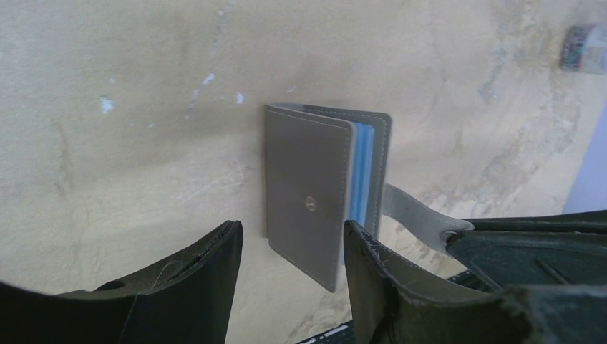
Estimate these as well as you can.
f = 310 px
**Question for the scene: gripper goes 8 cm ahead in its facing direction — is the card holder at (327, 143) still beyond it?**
No

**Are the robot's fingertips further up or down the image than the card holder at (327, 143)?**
The robot's fingertips are further down in the image.

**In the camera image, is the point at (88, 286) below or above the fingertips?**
In the camera image, the point at (88, 286) is below the fingertips.

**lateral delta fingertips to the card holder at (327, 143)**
About 0.018 m right, I think.

